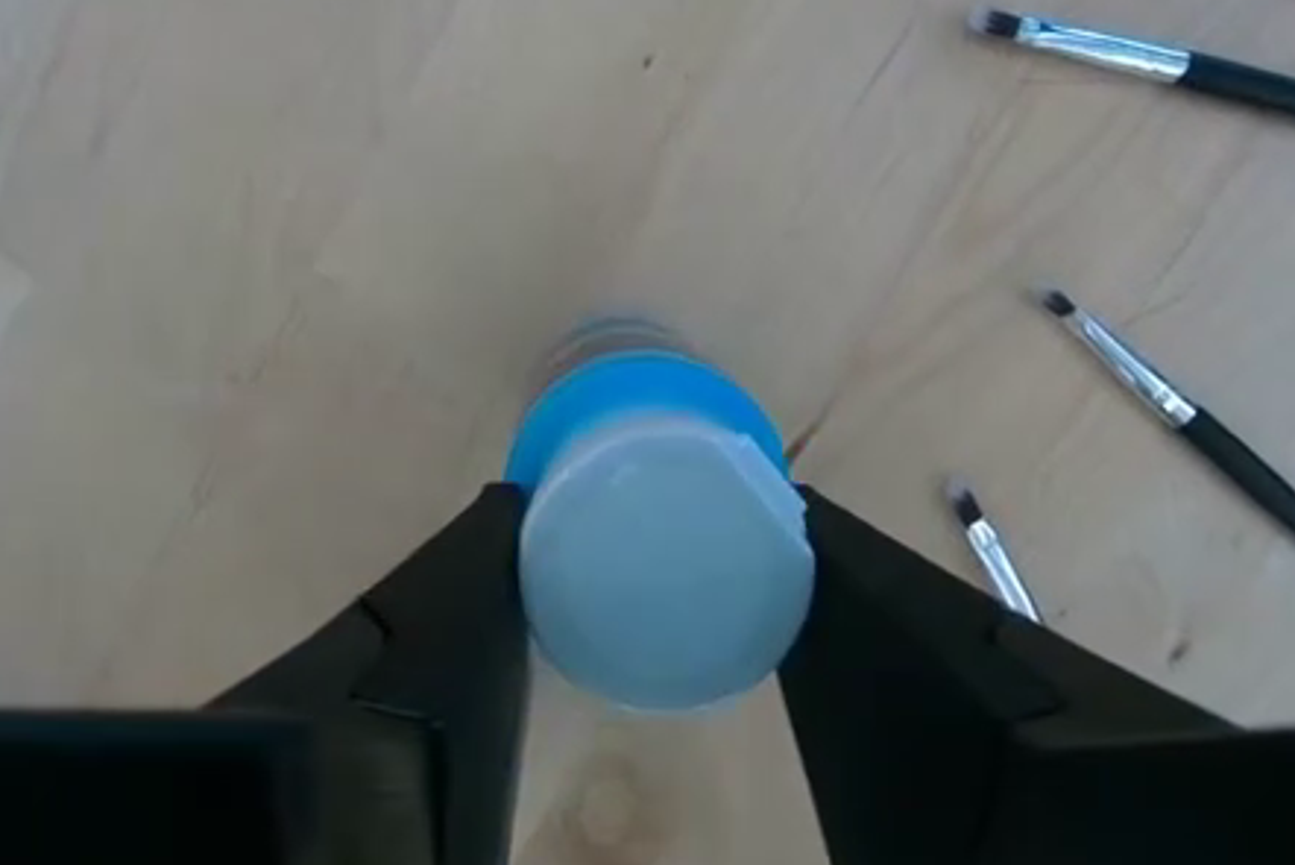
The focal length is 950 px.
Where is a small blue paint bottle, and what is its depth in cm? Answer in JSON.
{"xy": [657, 514], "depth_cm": 8.7}
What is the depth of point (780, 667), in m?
0.09
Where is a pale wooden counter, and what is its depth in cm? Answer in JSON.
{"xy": [80, 206], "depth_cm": 18.2}
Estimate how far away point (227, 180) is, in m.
0.18
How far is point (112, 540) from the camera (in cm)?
19.0
